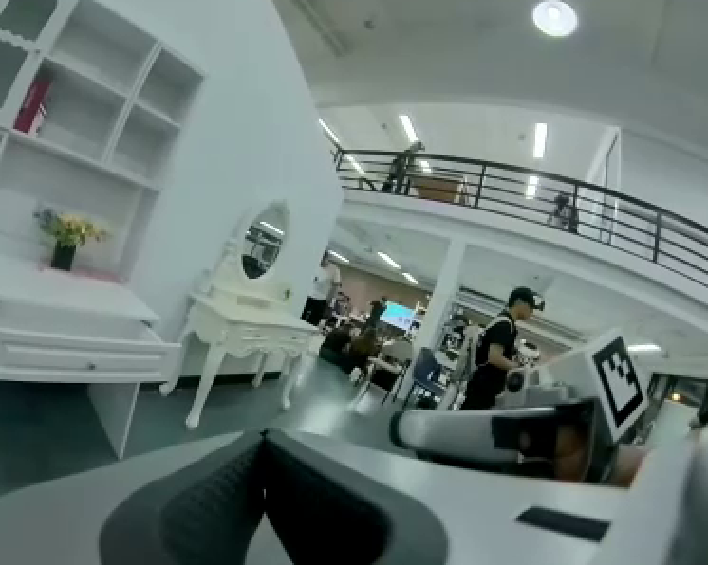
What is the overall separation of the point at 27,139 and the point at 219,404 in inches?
78.05

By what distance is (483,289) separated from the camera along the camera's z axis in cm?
558.7

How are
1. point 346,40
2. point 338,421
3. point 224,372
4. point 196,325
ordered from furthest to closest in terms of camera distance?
point 346,40 → point 338,421 → point 224,372 → point 196,325

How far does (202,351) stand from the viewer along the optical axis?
1792mm

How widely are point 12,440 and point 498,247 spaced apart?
16.828 ft

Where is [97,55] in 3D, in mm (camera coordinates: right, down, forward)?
(-1084, -1126, 782)

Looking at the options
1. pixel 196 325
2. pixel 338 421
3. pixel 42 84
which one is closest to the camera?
pixel 42 84

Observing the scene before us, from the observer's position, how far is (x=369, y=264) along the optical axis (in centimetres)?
631.8

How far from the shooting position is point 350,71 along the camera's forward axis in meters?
4.932

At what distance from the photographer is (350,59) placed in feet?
16.224

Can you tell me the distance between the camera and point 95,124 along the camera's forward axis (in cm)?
88.7

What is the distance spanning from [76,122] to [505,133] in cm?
608.8

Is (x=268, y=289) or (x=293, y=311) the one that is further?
(x=293, y=311)

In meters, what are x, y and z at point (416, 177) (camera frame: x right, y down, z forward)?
(1.137, -1.816, 5.048)

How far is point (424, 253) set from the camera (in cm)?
579.4

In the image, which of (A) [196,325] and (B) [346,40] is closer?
(A) [196,325]

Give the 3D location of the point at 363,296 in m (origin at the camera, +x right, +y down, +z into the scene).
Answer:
(0.208, 0.298, 6.203)

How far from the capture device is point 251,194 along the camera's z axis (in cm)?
189.7

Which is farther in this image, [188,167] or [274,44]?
[274,44]

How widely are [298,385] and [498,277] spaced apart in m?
4.168

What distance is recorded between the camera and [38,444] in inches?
24.77

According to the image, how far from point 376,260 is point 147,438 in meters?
5.456

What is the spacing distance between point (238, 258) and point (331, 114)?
16.546 ft
